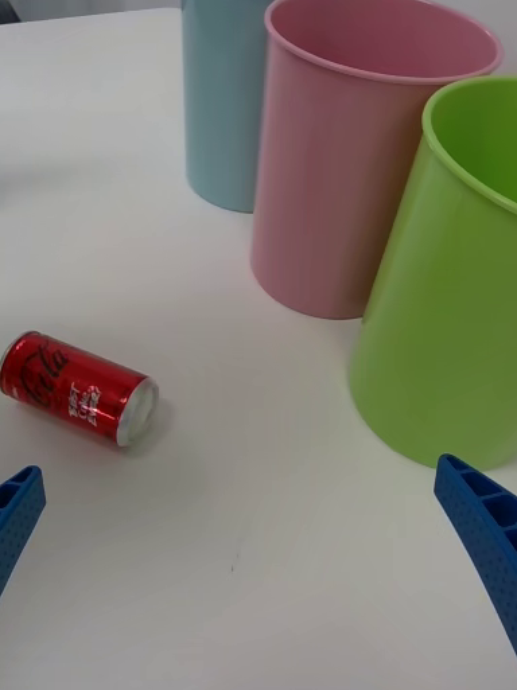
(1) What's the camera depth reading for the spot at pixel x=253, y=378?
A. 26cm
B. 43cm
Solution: B. 43cm
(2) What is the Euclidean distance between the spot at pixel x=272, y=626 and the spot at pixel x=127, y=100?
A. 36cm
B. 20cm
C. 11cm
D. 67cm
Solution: D. 67cm
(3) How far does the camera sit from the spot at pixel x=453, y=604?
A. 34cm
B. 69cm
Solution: A. 34cm
